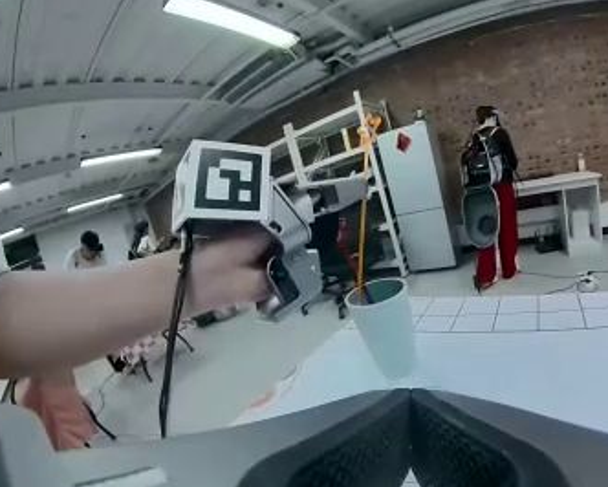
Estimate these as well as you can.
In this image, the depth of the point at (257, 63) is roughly 9.7 ft.
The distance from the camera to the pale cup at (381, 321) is 1.0 ft.
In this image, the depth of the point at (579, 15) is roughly 4.5 ft.
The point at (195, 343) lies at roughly 11.1 ft from the camera.
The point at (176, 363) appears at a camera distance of 9.8 ft.
